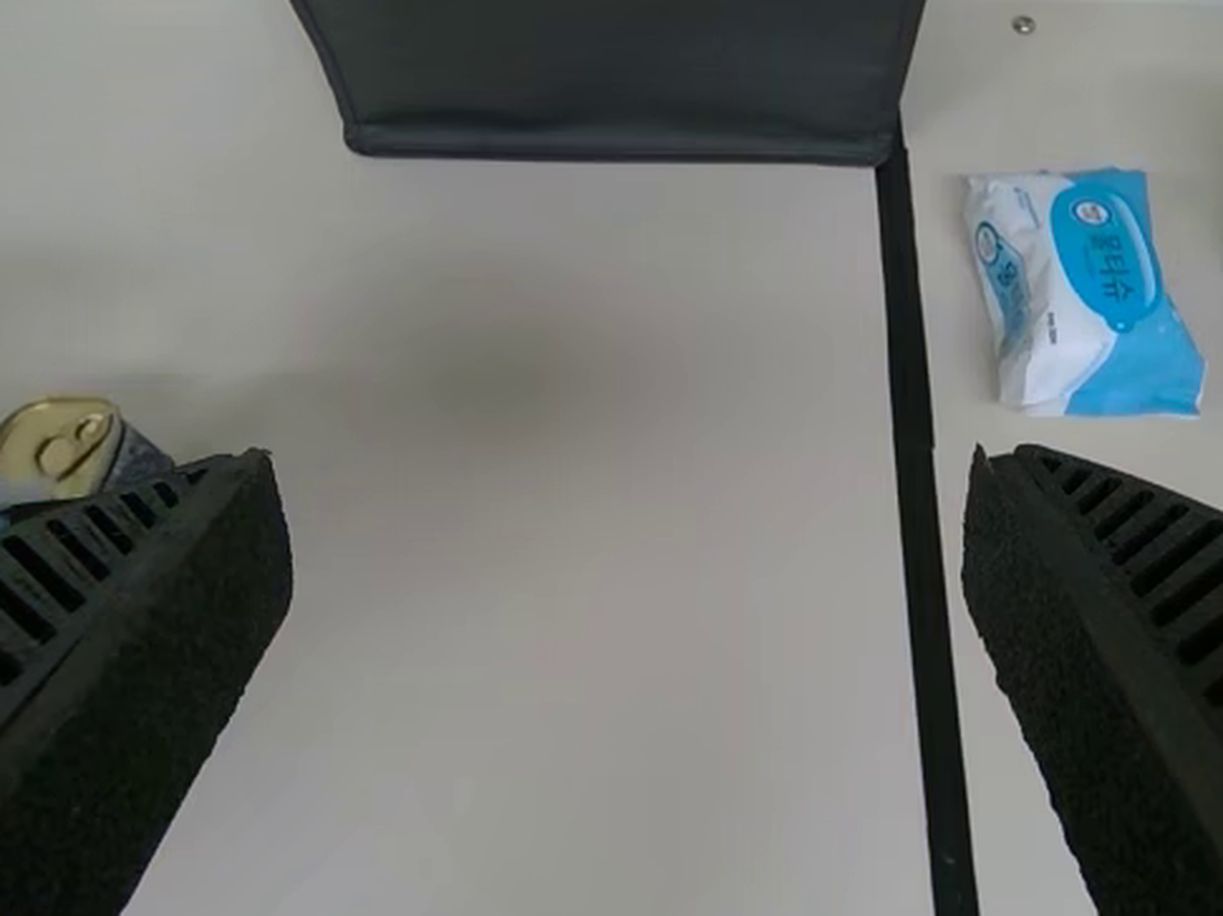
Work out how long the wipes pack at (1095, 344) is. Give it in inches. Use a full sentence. Physically, the wipes pack at (1095, 344) is about 4.7 inches in length.
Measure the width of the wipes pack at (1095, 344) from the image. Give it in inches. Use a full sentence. A gripper closing on the wipes pack at (1095, 344) needs an opening of about 3.1 inches.
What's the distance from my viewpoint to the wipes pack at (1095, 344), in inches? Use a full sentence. The estimated depth of the wipes pack at (1095, 344) from the camera is 17.2 inches.
